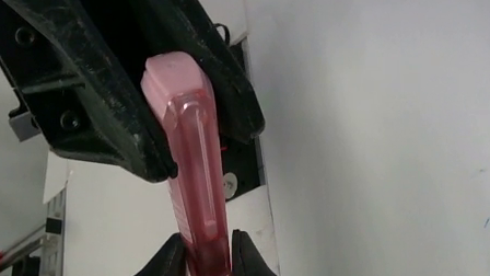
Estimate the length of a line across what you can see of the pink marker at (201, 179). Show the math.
Real size ≈ 1.3 cm
Opposite edges: (170, 187), (222, 174)
Size in the image = √((222 − 170)² + (187 − 174)²) = 54 px
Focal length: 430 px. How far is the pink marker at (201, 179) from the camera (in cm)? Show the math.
Depth = focal length × real size ÷ size in the image = 430 × 1.3 ÷ 54 = 10.4 cm
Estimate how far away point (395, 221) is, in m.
0.331
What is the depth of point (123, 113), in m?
0.102
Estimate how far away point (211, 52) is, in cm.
10.5
